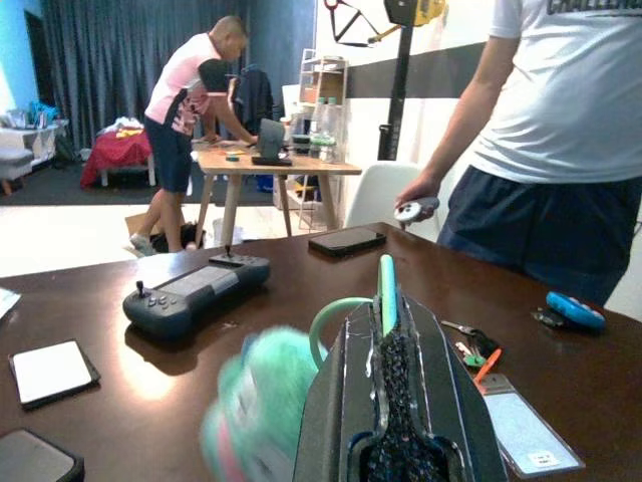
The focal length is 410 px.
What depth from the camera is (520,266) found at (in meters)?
0.895

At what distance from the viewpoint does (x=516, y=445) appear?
355mm

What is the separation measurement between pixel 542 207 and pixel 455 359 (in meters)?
0.867

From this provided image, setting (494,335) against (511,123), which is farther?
(511,123)

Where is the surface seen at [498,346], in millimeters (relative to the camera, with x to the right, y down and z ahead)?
(212, 133, 502)

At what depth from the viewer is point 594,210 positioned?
80.5 cm

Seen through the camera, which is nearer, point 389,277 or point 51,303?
point 389,277

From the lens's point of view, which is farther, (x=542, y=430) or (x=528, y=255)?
(x=528, y=255)

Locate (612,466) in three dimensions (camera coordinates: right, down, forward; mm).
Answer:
(239, 190, 341)

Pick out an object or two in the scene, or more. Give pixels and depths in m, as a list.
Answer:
- dark game controller (196, 292): 0.512 m

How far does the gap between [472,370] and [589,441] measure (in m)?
0.123

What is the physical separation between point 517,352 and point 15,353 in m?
0.569

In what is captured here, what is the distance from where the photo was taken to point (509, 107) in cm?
84.2

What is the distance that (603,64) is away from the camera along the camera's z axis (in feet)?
2.331

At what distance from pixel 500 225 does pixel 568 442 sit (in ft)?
1.917

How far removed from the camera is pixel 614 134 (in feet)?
2.459

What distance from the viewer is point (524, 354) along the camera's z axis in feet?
1.616

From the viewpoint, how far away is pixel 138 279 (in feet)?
2.034
